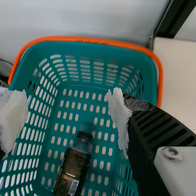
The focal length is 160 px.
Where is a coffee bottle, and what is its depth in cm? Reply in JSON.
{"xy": [73, 167], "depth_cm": 36.3}
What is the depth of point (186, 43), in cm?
35.3
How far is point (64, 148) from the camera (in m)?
0.449
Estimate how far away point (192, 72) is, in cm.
33.1
